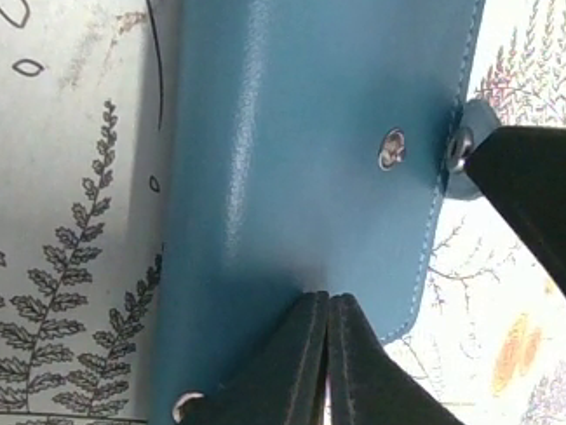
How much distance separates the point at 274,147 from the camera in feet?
0.387

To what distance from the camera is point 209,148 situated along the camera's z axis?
0.366ft

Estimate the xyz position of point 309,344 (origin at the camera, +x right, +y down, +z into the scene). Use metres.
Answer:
(0.004, 0.019, 0.111)

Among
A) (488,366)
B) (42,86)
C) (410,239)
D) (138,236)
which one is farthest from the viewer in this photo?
(488,366)

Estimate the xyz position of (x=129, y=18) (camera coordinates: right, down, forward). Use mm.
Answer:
(-22, -28, 110)

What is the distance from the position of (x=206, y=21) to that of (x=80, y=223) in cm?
3.5

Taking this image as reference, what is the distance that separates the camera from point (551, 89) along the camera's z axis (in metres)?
0.287

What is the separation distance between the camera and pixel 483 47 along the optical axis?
0.221 m

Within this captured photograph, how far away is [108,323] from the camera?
12.5 cm

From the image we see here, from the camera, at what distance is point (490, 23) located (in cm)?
21.9

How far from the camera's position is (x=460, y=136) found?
16.2 cm

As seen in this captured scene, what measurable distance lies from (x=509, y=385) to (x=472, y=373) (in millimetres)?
67

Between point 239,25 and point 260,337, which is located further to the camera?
point 260,337

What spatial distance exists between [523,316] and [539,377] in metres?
0.087

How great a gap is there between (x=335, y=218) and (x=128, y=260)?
39 millimetres

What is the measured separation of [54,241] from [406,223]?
0.269 ft

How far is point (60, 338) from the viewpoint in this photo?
117 mm

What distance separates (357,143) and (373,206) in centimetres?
1.8

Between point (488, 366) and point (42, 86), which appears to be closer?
point (42, 86)

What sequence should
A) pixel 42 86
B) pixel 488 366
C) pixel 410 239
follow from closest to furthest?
pixel 42 86
pixel 410 239
pixel 488 366

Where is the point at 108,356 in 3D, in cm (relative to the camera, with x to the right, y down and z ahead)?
(-2.9, 2.4, 12.7)

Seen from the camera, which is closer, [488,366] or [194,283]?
[194,283]

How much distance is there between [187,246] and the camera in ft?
0.385
